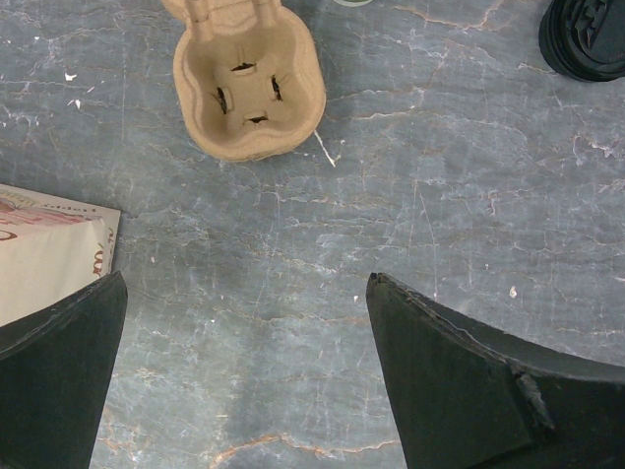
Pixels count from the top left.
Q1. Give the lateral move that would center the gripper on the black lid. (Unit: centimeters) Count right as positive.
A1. 29.3

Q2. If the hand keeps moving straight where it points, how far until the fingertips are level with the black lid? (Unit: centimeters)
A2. 26.7

